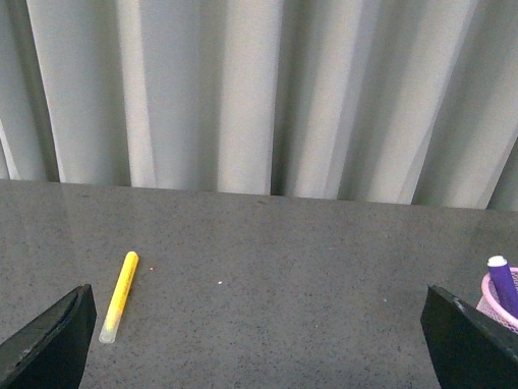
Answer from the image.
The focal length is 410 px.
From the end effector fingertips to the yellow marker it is 13.2 in.
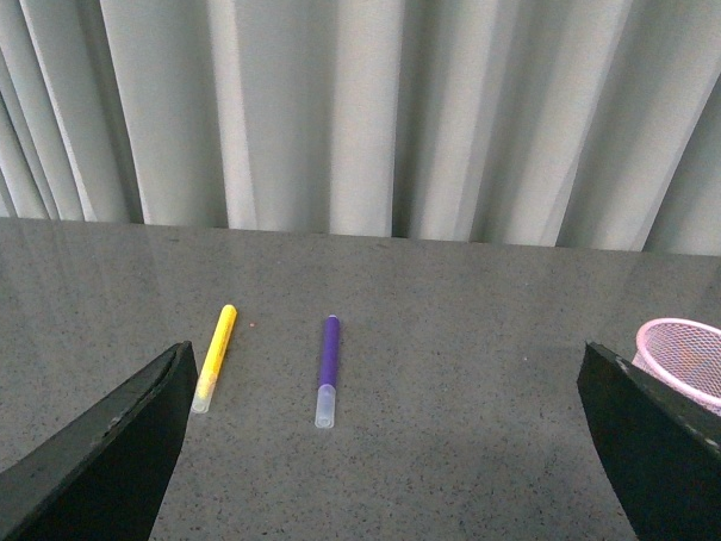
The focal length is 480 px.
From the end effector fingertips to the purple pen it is 13.1 in.
